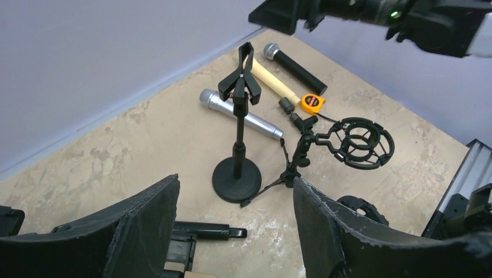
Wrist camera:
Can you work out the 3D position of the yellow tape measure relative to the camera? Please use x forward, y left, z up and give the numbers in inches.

(26.8, -6.7, 4.3)

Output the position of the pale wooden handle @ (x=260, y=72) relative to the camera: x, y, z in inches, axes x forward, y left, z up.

(27.9, -1.2, 7.7)

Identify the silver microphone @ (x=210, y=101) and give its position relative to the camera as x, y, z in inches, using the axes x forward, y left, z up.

(24.8, 3.9, 4.0)

